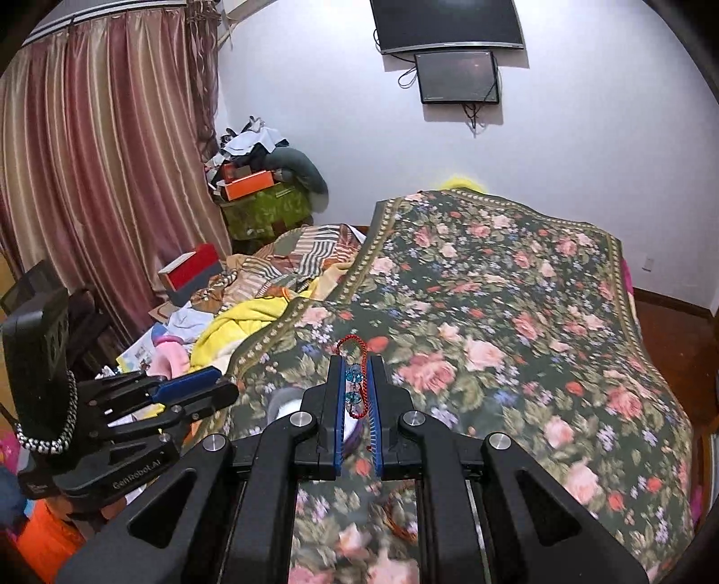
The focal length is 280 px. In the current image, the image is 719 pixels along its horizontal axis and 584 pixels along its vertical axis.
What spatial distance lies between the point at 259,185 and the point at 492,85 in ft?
4.389

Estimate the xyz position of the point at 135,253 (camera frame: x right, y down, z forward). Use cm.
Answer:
(-131.5, -26.7, 130.4)

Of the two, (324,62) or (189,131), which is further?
(189,131)

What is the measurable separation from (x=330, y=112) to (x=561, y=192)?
1.378 metres

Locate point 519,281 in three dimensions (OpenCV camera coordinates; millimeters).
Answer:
(366, -34, 521)

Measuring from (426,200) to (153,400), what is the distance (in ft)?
2.477

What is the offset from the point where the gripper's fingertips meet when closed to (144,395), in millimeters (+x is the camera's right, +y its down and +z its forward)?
(-152, 35, 22)

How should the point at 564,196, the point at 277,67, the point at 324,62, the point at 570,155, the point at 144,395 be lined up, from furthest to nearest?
the point at 277,67, the point at 324,62, the point at 564,196, the point at 570,155, the point at 144,395

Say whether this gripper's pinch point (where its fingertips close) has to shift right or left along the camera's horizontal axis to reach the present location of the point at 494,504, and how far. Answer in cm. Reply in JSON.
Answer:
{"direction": "right", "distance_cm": 3.5}

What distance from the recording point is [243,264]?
1009mm

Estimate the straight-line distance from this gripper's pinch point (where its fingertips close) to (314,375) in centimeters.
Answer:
23.2

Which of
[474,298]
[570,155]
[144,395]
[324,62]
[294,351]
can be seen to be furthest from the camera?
[324,62]

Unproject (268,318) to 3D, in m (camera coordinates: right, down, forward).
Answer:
(-0.171, 0.044, 0.558)

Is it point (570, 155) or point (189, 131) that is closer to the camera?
point (570, 155)

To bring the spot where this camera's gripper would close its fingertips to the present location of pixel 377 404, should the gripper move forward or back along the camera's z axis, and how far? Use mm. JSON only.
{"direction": "back", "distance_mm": 42}

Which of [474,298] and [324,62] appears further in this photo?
[324,62]

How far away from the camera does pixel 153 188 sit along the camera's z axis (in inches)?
52.39

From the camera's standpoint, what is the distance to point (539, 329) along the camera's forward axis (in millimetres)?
373

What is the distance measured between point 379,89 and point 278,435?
64.53 inches

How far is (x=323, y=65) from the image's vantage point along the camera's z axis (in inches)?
47.93

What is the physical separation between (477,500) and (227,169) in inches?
71.92

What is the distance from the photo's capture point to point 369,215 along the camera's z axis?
1.727 m

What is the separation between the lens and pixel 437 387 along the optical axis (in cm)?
27.9

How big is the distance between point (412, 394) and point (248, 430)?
193mm

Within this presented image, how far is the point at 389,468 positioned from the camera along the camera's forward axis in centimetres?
6.6

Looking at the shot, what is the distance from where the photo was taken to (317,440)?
7.3 centimetres

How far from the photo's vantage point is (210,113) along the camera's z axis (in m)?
1.570
